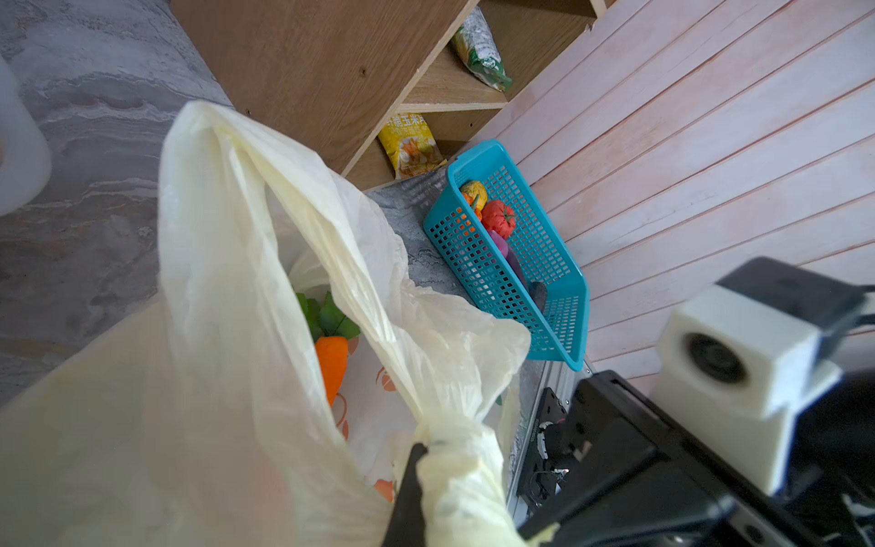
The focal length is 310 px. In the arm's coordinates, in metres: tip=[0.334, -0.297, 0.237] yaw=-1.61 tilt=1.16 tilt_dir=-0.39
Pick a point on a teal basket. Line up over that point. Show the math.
Teal basket: at (460, 238)
Going straight down, the gripper lands at: (425, 460)
Offset right in the image ≈ 0.198 m
Offset up in the image ≈ 0.295 m
Image right, in the arm's axes = (cos(yaw), sin(yaw)) = (cos(-1.61), sin(-1.61)) = (-0.039, -0.999)
Image up, in the arm's axes = (-sin(yaw), cos(yaw)) = (0.999, -0.039)
Move = offset right · image right + offset up · image up = 0.198 · (-0.039, -0.999) + 0.295 · (0.999, -0.039) = (0.287, -0.209) m
New position = tip + move = (0.334, -0.297) + (0.287, -0.209) = (0.621, -0.506) m
Length of the move = √(0.287² + (-0.209)²) = 0.355 m
Already lined up (within 0.02 m)? 0.355 ≥ 0.02, so no
